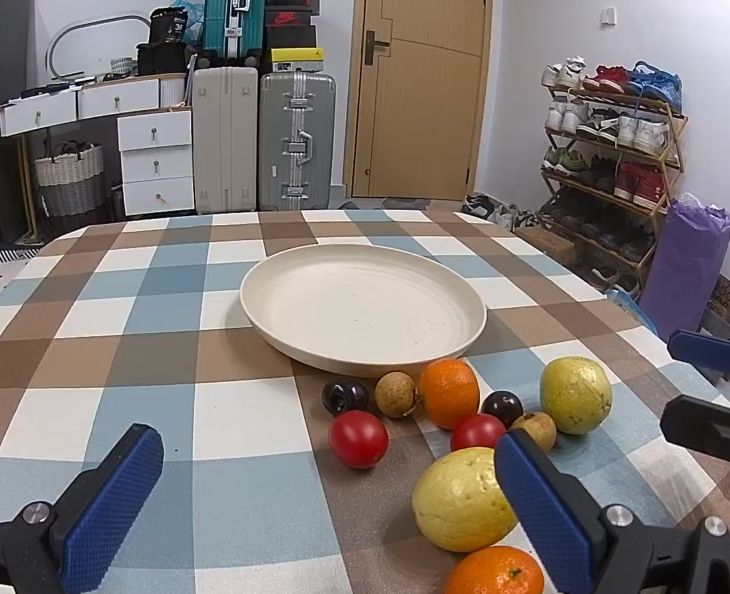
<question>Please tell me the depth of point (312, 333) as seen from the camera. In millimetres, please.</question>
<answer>366 millimetres.</answer>
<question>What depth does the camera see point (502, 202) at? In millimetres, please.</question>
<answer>3091 millimetres.</answer>
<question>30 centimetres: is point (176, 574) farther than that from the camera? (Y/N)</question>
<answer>N.</answer>
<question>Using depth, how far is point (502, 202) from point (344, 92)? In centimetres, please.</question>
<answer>151.9 centimetres.</answer>
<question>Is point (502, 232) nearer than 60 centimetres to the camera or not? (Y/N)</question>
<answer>N.</answer>
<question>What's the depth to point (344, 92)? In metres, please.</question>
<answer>2.617 metres.</answer>
